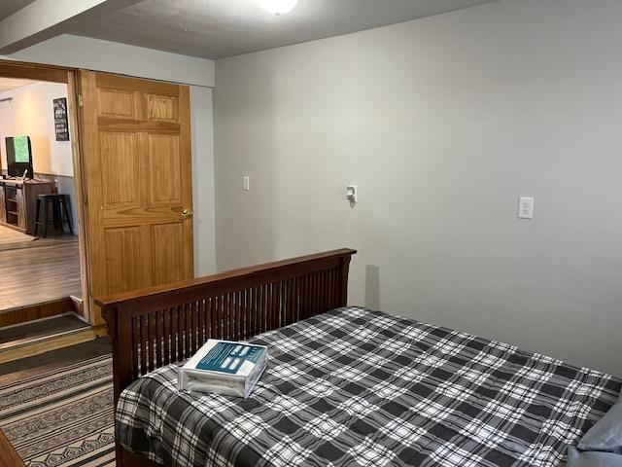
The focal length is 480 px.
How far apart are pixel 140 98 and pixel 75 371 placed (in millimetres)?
2131

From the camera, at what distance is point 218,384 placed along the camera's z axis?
1.70m

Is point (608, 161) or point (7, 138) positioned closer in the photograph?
point (608, 161)

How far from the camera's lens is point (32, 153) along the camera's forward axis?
25.4ft

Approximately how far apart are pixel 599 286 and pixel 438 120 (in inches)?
49.2

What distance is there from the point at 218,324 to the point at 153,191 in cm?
218

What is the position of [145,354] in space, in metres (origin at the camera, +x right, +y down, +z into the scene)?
(-0.68, 0.49, 1.96)

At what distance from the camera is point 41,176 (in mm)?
7680

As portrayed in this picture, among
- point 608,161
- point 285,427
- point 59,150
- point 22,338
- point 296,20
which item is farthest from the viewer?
point 59,150

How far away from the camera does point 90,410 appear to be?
2.64 metres

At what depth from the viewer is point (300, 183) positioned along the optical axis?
369 cm

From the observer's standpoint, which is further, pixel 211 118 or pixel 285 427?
pixel 211 118

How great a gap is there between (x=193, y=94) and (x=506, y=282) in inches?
121

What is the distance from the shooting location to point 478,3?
8.46 feet

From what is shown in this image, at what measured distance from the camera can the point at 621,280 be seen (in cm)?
232

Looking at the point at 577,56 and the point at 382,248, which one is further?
the point at 382,248

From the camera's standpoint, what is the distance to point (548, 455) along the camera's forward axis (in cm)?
137

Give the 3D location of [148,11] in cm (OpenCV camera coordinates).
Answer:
(-94, -129, 278)

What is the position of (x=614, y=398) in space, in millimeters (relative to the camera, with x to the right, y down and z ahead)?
(1062, 576, 1674)

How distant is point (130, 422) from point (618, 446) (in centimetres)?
156

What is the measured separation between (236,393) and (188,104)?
122 inches

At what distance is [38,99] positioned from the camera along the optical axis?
7207 millimetres

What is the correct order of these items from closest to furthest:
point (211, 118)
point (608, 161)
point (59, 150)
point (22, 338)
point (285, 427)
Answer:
point (285, 427), point (608, 161), point (22, 338), point (211, 118), point (59, 150)
